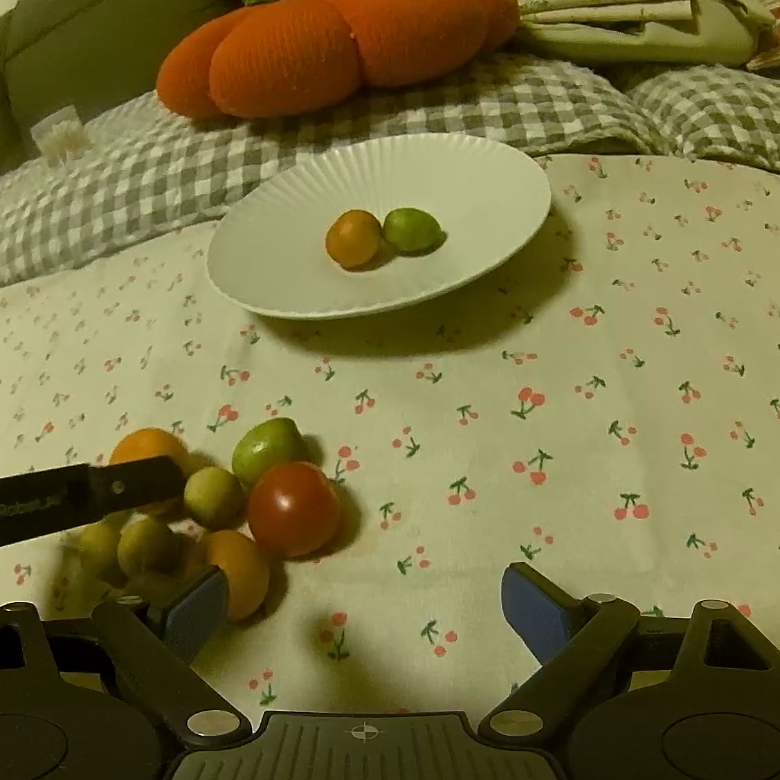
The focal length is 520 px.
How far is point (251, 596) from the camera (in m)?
0.19
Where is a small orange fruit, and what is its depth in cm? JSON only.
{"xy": [356, 233], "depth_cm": 28.9}
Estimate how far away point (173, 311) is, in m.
0.33
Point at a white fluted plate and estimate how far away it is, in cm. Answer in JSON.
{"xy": [486, 192], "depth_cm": 29.4}
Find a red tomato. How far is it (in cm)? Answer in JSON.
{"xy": [294, 511], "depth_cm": 19.4}
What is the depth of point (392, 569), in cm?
19.4
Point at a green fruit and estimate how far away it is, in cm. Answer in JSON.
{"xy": [275, 442], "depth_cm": 22.1}
